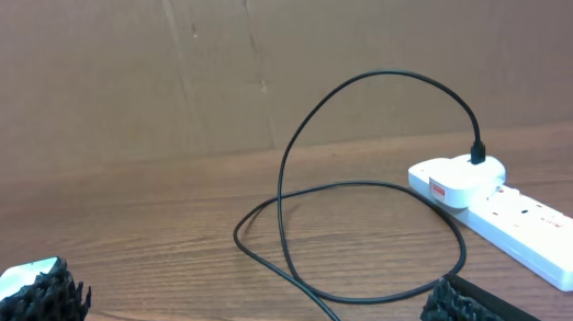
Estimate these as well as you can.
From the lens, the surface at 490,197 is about 0.378 m away.
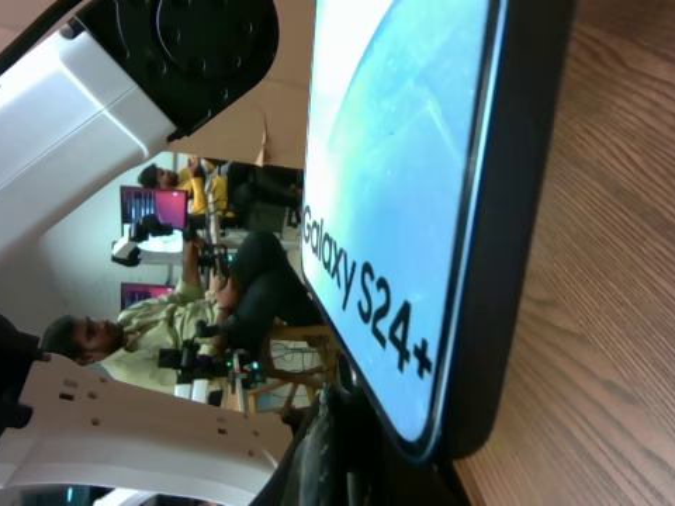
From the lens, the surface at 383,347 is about 0.061 m away.
